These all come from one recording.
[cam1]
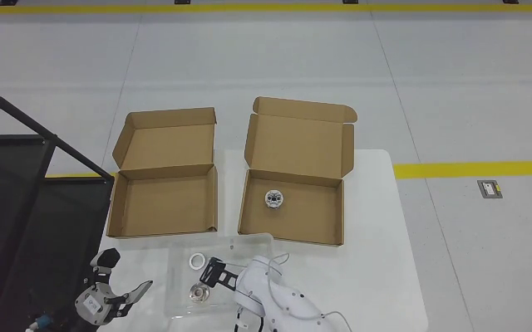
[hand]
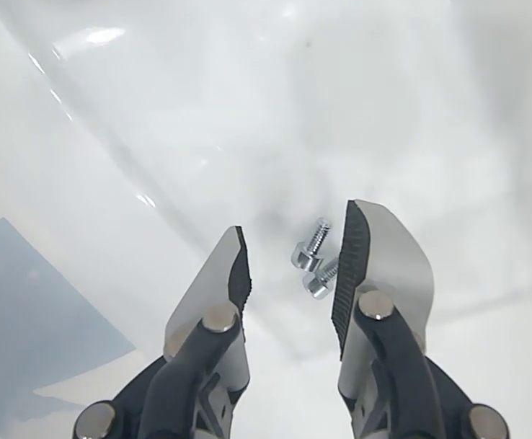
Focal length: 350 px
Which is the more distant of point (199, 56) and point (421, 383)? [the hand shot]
point (199, 56)
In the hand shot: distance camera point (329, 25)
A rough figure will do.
about 11 cm
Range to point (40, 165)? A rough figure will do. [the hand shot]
about 16 cm
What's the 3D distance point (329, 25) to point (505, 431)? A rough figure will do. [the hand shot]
about 12 cm
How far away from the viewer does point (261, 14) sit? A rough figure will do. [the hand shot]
about 11 cm
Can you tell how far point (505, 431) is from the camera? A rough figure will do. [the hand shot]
about 6 cm
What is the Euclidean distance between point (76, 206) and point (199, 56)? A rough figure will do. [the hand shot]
about 10 cm
